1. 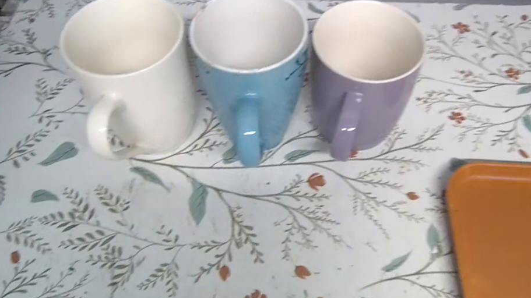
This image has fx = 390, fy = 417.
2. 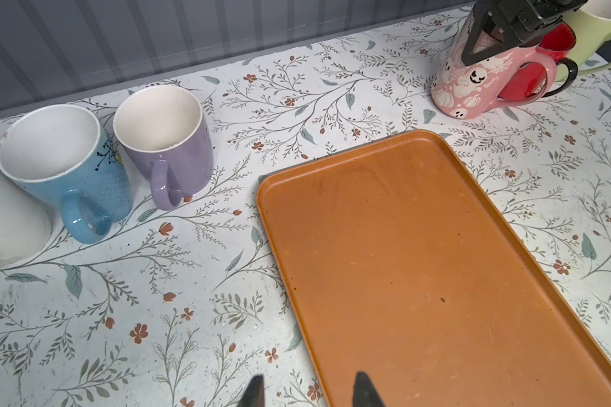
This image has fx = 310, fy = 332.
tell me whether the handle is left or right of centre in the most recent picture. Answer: left
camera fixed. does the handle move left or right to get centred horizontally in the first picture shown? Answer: left
